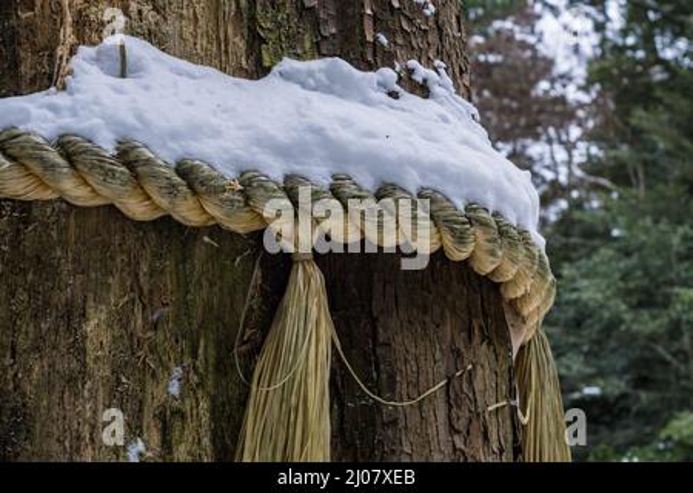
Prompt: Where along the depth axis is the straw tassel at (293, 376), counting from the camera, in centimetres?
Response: 236.6

